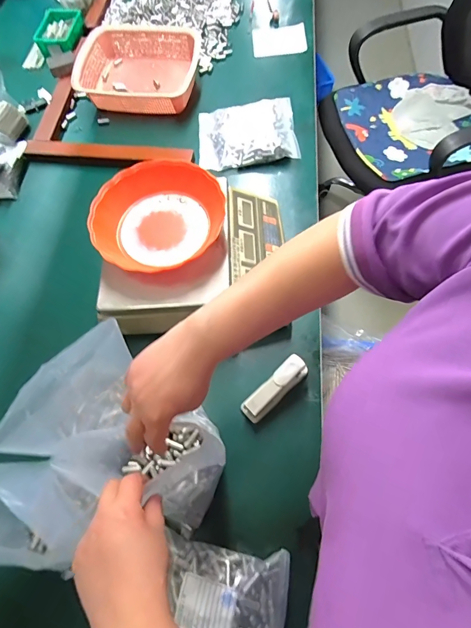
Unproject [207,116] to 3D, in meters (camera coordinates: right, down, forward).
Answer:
(-0.069, -0.484, 0.864)

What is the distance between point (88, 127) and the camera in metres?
0.890

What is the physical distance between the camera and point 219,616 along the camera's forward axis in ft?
1.357

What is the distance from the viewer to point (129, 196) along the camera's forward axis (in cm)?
58.1

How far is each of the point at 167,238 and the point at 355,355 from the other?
79.9 cm

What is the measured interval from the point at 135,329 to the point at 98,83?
770 mm

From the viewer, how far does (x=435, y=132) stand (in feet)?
3.550

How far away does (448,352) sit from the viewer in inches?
8.72

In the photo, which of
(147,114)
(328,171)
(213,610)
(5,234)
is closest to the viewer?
(213,610)

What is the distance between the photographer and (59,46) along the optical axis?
992mm

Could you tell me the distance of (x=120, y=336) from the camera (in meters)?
0.450

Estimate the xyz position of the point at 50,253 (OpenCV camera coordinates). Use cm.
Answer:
(-37.6, -12.2, 71.4)

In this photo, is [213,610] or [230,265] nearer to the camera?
[213,610]

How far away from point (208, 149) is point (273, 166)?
16.5cm

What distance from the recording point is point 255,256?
0.607m

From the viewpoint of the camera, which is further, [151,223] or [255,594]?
[151,223]

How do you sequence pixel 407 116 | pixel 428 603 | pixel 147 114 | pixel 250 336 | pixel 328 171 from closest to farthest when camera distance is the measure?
1. pixel 428 603
2. pixel 250 336
3. pixel 147 114
4. pixel 407 116
5. pixel 328 171

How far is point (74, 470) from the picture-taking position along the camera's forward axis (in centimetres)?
43.9

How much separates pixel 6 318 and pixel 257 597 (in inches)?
24.80

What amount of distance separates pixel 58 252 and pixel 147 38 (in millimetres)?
653

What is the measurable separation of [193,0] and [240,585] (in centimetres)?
149.0

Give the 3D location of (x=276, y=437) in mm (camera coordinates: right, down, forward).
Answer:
(65, 196, 559)

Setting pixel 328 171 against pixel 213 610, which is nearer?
pixel 213 610
